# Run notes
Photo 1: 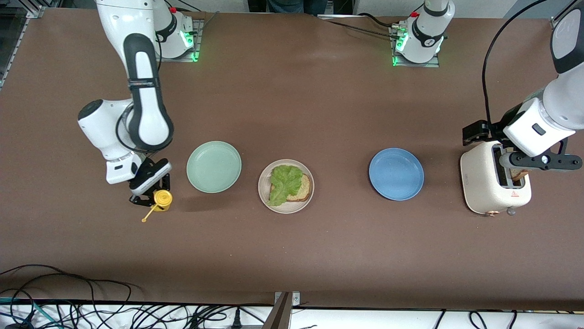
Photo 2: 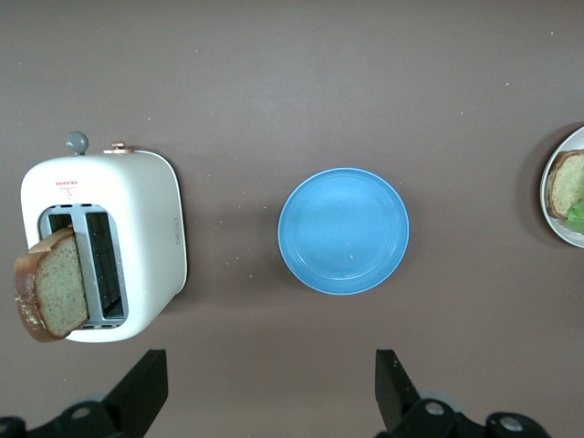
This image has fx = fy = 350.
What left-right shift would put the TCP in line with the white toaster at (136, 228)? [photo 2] left: 0.171 meters
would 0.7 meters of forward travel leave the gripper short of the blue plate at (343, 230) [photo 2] no
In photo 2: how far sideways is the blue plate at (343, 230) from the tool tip right: 0.085 meters
